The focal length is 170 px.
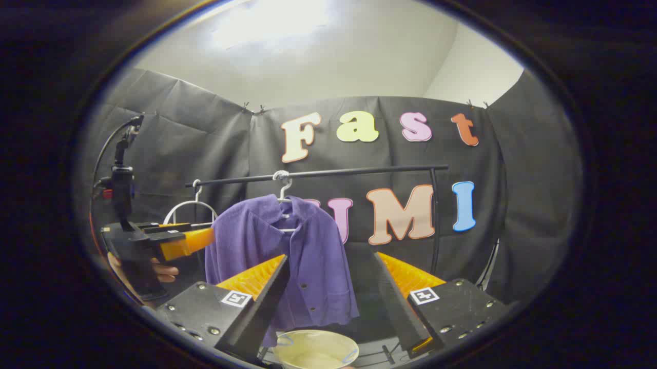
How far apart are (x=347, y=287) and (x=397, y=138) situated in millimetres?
852

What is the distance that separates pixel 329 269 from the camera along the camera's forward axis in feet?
1.52

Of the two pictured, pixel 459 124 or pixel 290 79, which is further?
pixel 290 79

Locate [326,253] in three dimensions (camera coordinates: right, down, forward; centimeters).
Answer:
(-0.8, 23.0, 47.7)

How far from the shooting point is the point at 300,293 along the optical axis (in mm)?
420

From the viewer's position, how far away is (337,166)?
0.84 meters

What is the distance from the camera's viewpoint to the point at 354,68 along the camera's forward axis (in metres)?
1.48

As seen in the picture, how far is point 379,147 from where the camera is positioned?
0.83 m

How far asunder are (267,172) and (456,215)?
1.09m

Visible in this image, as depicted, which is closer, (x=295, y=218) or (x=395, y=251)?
(x=295, y=218)

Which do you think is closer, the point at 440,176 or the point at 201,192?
the point at 201,192

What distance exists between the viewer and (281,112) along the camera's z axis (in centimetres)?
103.2

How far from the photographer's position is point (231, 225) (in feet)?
1.11

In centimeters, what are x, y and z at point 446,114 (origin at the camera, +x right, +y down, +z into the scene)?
(79.4, -57.0, 79.3)

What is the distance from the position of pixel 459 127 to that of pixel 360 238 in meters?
1.01

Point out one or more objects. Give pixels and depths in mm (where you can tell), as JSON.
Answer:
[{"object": "round beige hamper", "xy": [316, 351]}, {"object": "stand", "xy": [123, 174]}, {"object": "shirt", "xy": [277, 251], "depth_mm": 403}]

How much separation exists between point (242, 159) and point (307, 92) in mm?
1628

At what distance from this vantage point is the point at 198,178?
0.65 m
